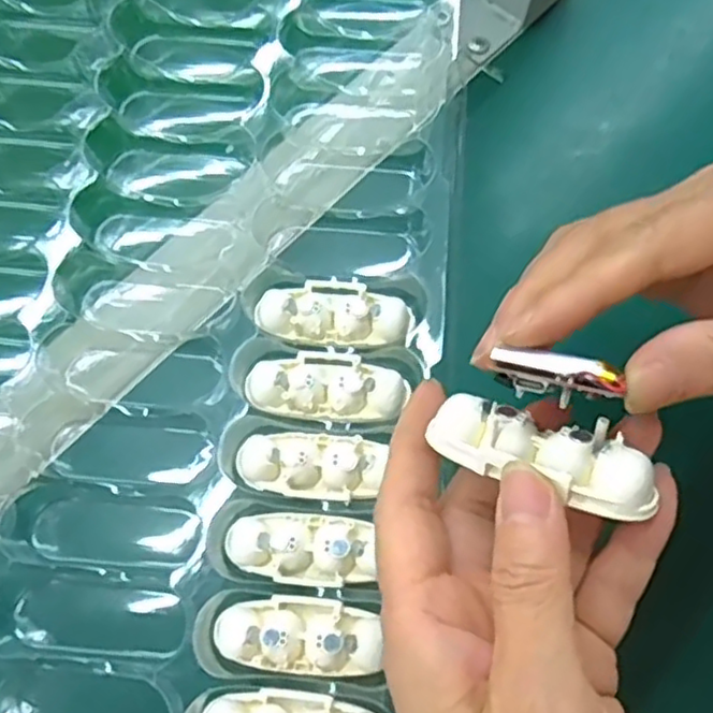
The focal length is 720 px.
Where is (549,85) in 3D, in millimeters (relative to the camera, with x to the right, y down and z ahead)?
(92, -129, 343)

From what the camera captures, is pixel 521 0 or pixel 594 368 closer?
pixel 594 368

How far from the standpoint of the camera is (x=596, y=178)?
0.33m

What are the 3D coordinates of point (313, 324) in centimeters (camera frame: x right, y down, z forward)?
(-1.8, -1.3, 29.2)

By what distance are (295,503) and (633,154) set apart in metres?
0.22

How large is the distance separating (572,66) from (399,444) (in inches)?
9.00

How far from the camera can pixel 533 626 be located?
0.553 feet

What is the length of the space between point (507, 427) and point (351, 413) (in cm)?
9.5

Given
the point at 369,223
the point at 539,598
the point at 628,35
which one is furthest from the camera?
the point at 628,35

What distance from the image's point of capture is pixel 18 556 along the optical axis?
26.6 cm

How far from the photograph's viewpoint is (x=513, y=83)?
0.34 metres

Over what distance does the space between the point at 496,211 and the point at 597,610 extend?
19.7cm

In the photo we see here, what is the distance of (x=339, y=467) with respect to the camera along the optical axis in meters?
0.27

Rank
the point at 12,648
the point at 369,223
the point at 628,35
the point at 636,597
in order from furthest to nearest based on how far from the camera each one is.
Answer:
the point at 628,35
the point at 369,223
the point at 12,648
the point at 636,597

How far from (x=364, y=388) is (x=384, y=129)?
0.13 metres

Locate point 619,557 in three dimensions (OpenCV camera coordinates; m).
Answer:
(0.072, 0.055, 0.199)

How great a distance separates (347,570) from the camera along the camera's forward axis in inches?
10.41

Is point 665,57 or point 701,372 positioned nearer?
point 701,372

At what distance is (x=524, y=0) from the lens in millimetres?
343

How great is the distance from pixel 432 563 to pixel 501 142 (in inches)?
8.39

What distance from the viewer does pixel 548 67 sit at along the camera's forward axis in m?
0.35

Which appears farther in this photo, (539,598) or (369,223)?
(369,223)

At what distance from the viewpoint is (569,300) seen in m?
0.19
